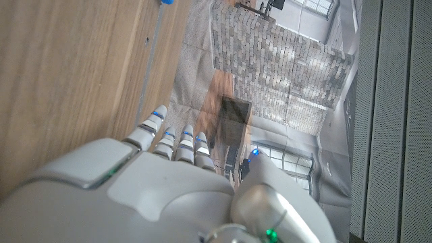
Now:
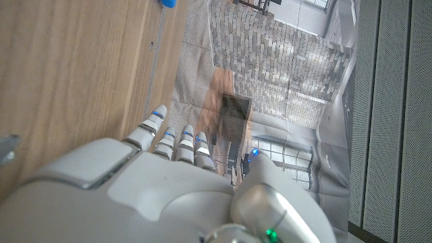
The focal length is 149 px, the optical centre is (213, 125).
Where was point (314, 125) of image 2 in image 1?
[315, 131]
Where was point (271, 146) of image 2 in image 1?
[271, 151]
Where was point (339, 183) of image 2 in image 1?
[340, 192]
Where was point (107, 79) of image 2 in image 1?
[92, 71]
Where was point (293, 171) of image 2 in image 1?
[292, 178]
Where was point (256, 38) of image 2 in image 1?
[257, 42]
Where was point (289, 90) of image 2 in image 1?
[289, 95]
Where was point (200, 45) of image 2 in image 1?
[201, 47]
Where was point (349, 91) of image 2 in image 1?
[350, 98]
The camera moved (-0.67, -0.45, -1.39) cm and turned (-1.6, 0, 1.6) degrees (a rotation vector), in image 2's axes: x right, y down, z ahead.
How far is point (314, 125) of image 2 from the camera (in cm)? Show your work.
In image 1: (315, 131)
Lens distortion: small
Without the rotation = (315, 131) rotated by (1.6, 0, -1.6) degrees = (315, 124)
Disparity in x = 315 − 314 = 1 px, too small to triangulate
Depth by eye ≈ 66.5 cm
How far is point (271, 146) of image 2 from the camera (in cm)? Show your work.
In image 1: (271, 151)
Lens distortion: small
Without the rotation = (271, 151) rotated by (1.6, 0, -1.6) degrees = (271, 145)
Disparity in y = 145 − 146 = -1 px, too small to triangulate
Depth by eye ≈ 62.5 cm
